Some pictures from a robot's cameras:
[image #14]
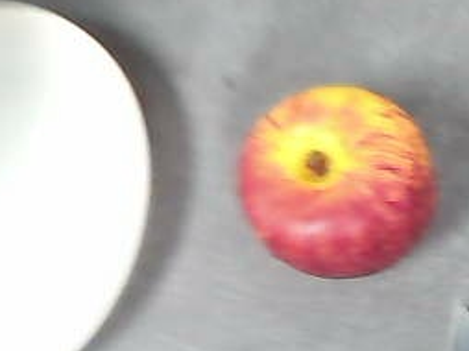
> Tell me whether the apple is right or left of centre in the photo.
right
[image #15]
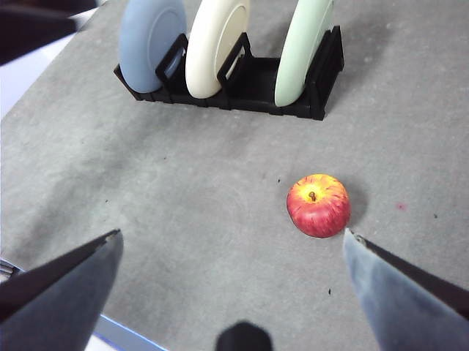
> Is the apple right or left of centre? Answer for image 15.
right
